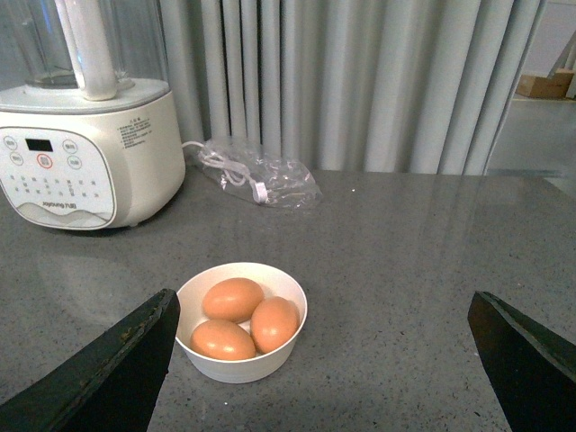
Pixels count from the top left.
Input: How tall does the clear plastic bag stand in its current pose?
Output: 58 millimetres
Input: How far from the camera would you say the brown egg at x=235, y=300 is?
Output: 326 millimetres
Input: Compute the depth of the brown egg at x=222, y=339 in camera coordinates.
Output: 284 millimetres
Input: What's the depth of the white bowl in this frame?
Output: 354 millimetres
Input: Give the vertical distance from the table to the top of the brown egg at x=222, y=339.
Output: 42 millimetres
